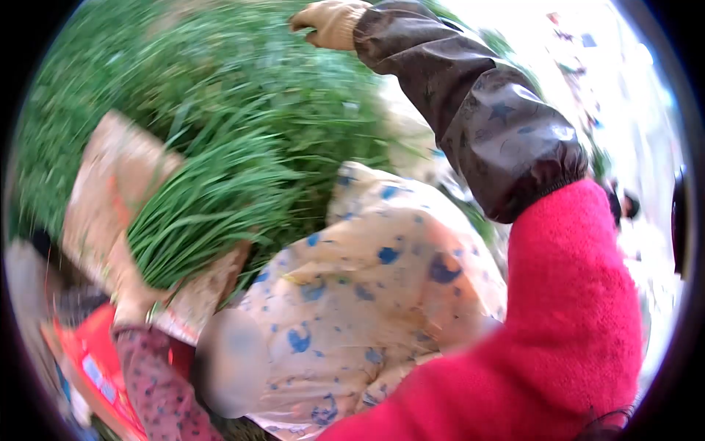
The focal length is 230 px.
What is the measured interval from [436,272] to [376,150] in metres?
0.381

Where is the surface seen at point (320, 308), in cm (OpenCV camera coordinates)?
(-4.8, 15.6, 39.0)

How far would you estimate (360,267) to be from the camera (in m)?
0.371

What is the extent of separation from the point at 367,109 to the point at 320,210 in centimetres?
28.0

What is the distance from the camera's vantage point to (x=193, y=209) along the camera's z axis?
284 millimetres

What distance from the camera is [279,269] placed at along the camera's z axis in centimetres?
42.8

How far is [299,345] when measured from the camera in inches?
12.48

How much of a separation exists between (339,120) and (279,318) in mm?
421

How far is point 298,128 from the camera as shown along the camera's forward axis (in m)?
0.452

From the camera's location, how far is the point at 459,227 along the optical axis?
28.1cm

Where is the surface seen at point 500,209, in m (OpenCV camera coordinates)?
(0.116, -0.010, 0.140)

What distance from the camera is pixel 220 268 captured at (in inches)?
13.66

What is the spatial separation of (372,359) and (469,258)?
251 mm

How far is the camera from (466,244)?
0.274 meters

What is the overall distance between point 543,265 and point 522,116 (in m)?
0.103

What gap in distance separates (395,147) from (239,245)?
0.451 m

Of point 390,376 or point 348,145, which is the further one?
point 348,145

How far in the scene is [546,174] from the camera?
4.05 inches

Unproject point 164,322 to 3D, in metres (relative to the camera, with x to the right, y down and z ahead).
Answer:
(-0.352, 0.194, 0.297)
